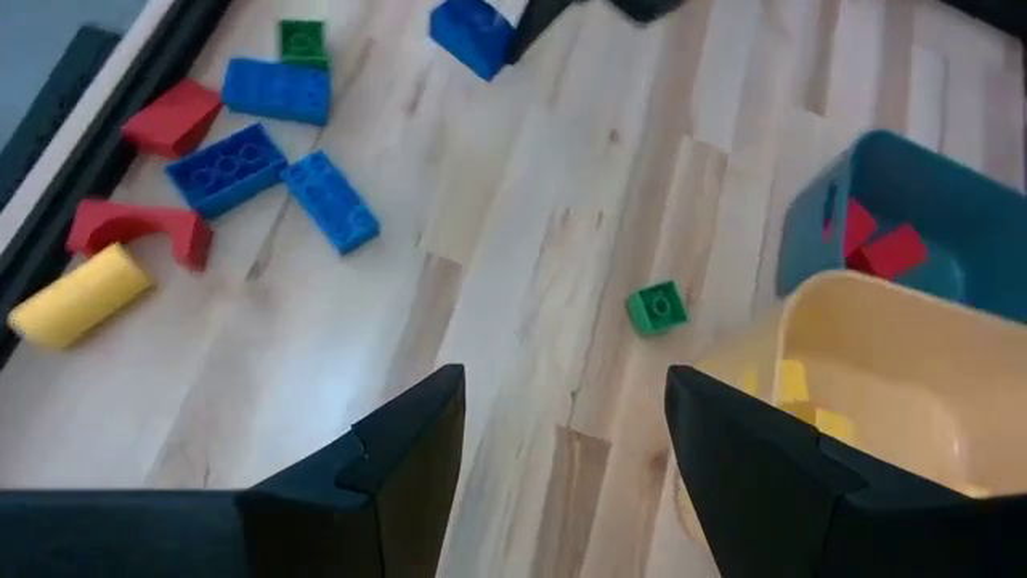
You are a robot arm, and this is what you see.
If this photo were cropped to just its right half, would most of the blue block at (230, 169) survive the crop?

no

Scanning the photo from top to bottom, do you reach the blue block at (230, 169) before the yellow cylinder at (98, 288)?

yes

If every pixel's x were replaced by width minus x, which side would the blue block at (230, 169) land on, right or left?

right

